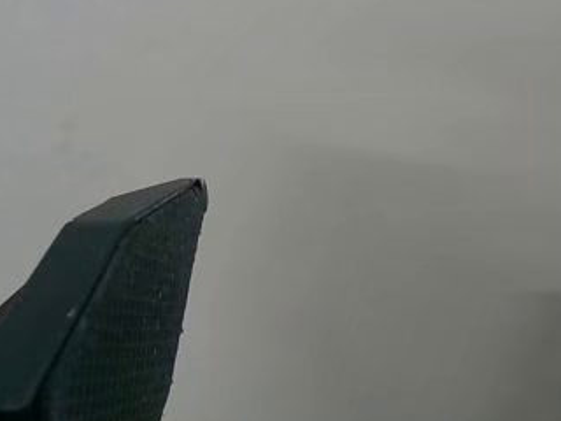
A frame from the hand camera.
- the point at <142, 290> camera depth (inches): 3.1
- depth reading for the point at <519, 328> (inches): 4.0
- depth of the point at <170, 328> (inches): 3.5
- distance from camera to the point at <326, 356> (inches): 4.1
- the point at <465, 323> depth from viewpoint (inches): 4.1
